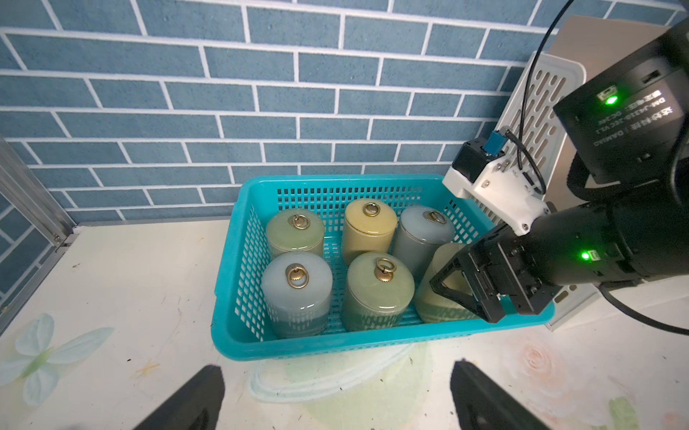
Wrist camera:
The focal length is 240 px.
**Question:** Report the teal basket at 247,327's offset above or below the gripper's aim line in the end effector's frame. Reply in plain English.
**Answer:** The up/down move of the end effector in its own frame that lines it up with the teal basket at 247,327 is 4.7 in down.

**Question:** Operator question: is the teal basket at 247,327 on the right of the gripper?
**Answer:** no

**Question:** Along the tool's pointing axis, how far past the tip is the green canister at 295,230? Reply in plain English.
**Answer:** Approx. 8.8 in.

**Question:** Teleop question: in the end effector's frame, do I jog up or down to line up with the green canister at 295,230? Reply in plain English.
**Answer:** It's down in the gripper's frame.

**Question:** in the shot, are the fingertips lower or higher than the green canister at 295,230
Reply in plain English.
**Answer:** The fingertips are lower in the shot.

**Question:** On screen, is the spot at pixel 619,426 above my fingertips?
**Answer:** No.

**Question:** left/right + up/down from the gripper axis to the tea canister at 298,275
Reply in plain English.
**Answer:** You'd move 1.7 in to the left and 2.9 in down.

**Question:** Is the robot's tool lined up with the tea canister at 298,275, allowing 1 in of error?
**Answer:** no

